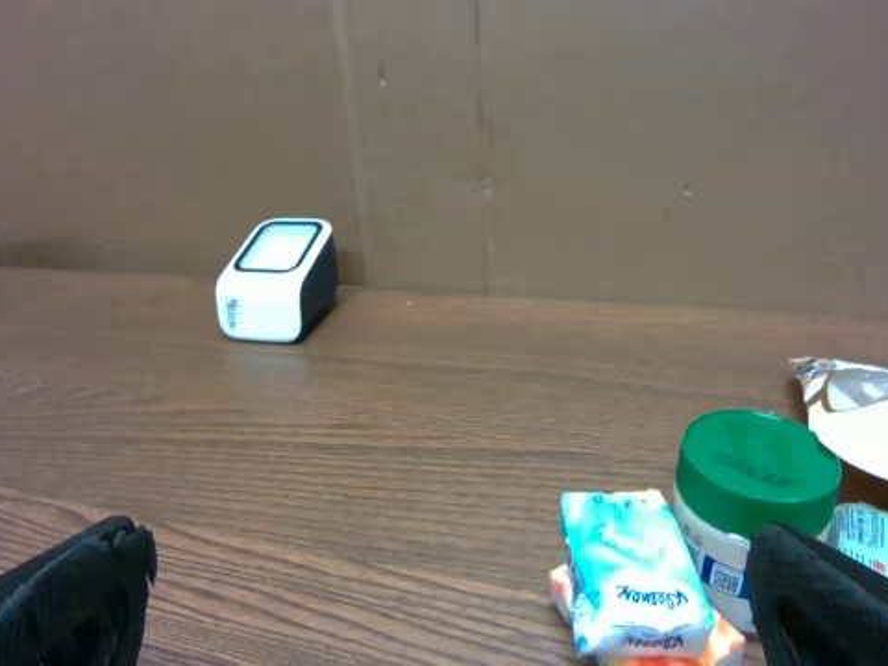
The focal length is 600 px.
**Tell me the sideways distance I'd have to cover to line up with the green-lidded container near column 755, row 468.
1. 0.128 metres to the right
2. 0.128 metres to the left**
1

**Where do I need to move, side to side and up and down, to be pointing at the barcode near column 727, row 579?
1. 0.116 metres to the left; 0.136 metres up
2. 0.116 metres to the right; 0.136 metres down
3. 0.116 metres to the right; 0.136 metres up
4. 0.116 metres to the left; 0.136 metres down**
2

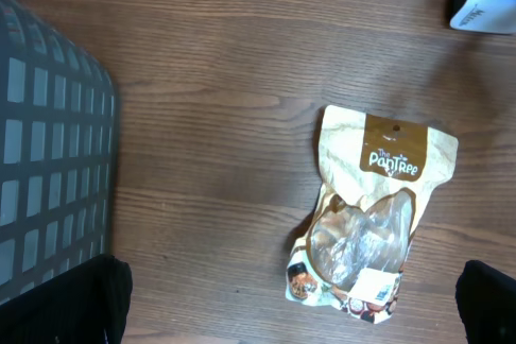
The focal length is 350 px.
**Tell me the sideways distance I'd have to cover to line up with the grey basket near column 34, row 100.
1. 0.167 metres to the right
2. 0.167 metres to the left**
2

**Where do I need to move, side to side and up and down, to be pointing at the barcode near column 385, row 290?
1. 0.104 metres to the right; 0.225 metres up
2. 0.104 metres to the left; 0.225 metres up
3. 0.104 metres to the right; 0.225 metres down
4. 0.104 metres to the left; 0.225 metres down**
3

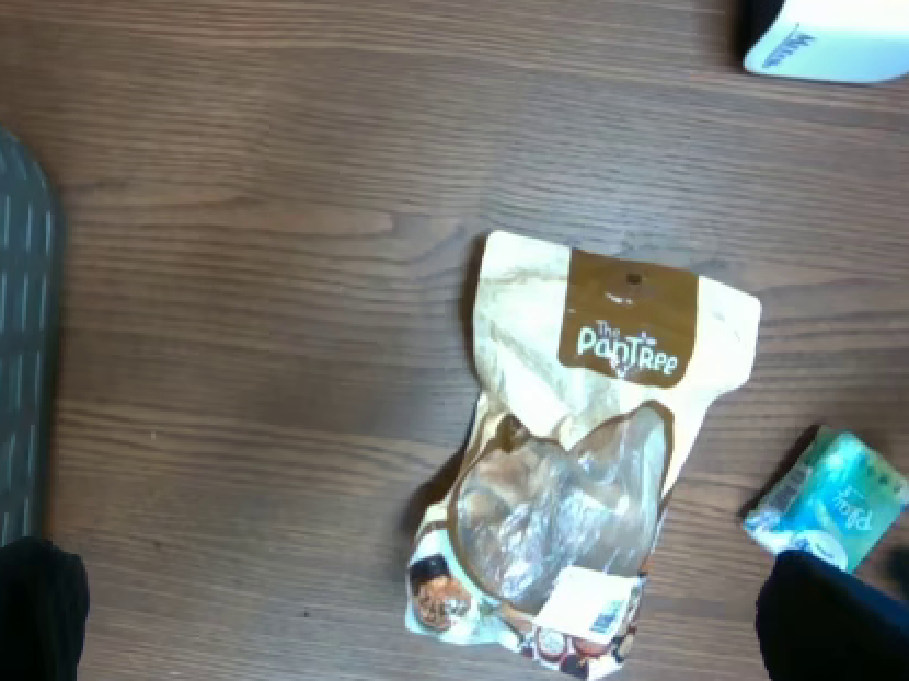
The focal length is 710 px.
**Tell me the sideways distance I'd have to cover to line up with the barcode near column 607, row 616.
1. 0.102 metres to the right
2. 0.102 metres to the left**
1

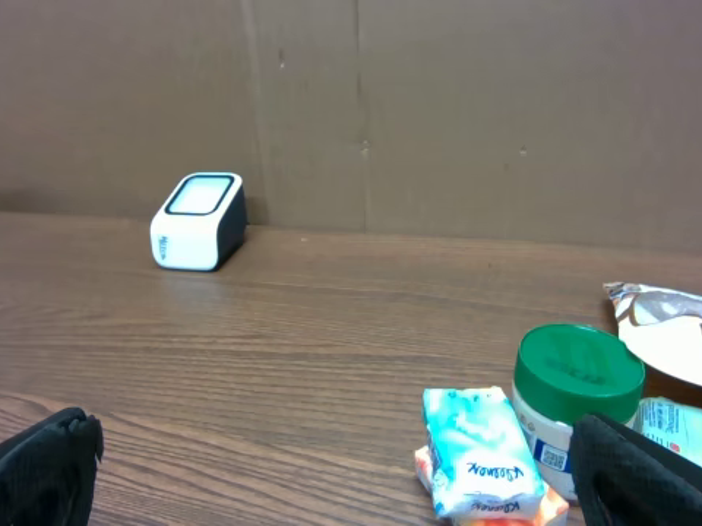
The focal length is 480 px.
**Tell me the sideways distance I'd have to cover to line up with the packet near column 486, row 475.
1. 0.072 metres to the right
2. 0.072 metres to the left**
1

